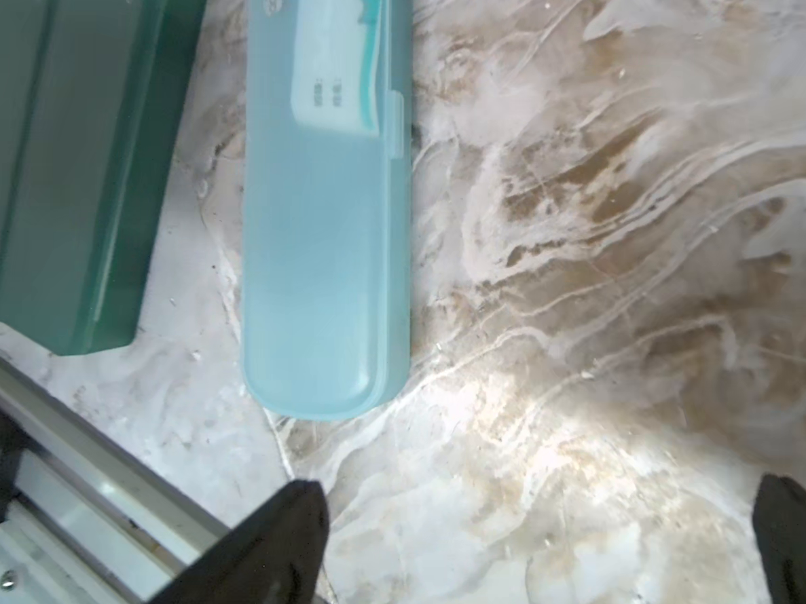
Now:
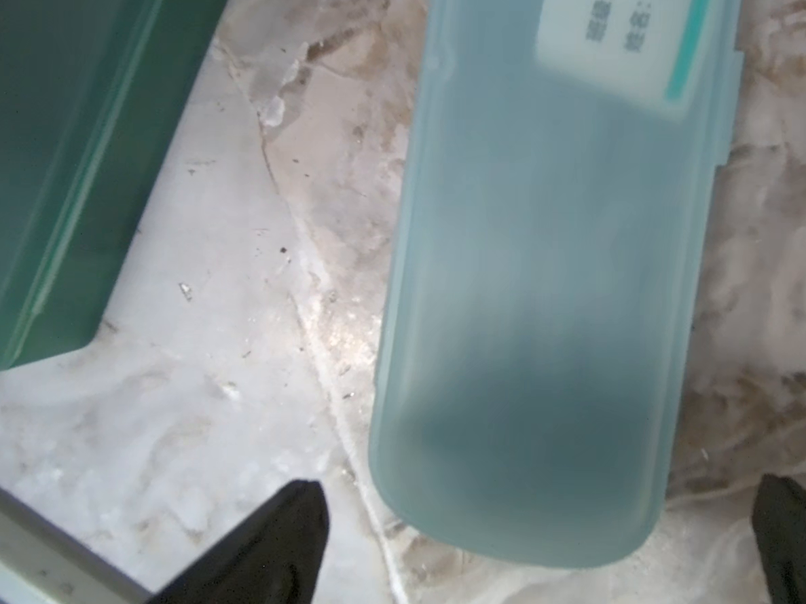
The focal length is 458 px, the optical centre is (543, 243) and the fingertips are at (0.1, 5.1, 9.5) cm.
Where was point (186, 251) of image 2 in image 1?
[171, 278]
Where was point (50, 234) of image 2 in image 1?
[96, 275]
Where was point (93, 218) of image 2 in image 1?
[118, 265]
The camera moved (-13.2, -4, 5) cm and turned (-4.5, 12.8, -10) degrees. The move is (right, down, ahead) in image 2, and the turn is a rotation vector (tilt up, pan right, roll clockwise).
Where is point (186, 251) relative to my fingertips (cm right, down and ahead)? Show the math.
In image 1: (171, 278)
Lens distortion: small
With the camera's turn undone = (171, 278) rotated by (4.5, -12.8, 10) degrees = (-39, 154)
Disparity in x = -39 - 186 = -225 px
Pixels from centre = -39 - 543 = -582 px
Depth = (focal length · move right - pixels from centre · move ahead) / disparity = (458 · (-13.2) - (-582) · 5) / (-225) = (-6045.6 - (-2910)) / (-225) = -3135.6 / (-225) = 13.9 cm
Right of the camera = (x - centre x) · depth / focal length = (186 - 543) · 13.9 / 458 = -10.8 cm
Down from the camera = (y - centre y) · depth / focal length = (251 - 243) · 13.9 / 458 = 0.2 cm
From the fingertips = (right, down, depth) - fingertips = (-10.8, 0.2, 13.9) - (0.1, 5.1, 9.5) = (-10.9, -4.9, 4.4) cm
Between the fingers? no
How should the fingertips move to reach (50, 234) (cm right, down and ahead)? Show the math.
In image 1: (96, 275)
Lens distortion: small
With the camera's turn undone = (96, 275) rotated by (4.5, -12.8, 10) degrees = (-163, 129)
Disparity in x = -163 - 50 = -213 px
Pixels from centre = -163 - 543 = -706 px
Depth = (focal length · move right - pixels from centre · move ahead) / disparity = (458 · (-13.2) - (-706) · 5) / (-213) = (-6045.6 - (-3530)) / (-213) = -2515.6 / (-213) = 11.8 cm
Right of the camera = (x - centre x) · depth / focal length = (50 - 543) · 11.8 / 458 = -12.7 cm
Down from the camera = (y - centre y) · depth / focal length = (234 - 243) · 11.8 / 458 = -0.2 cm
From the fingertips = (right, down, depth) - fingertips = (-12.7, -0.2, 11.8) - (0.1, 5.1, 9.5) = (-12.8, -5.3, 2.3) cm
Between the fingers? no
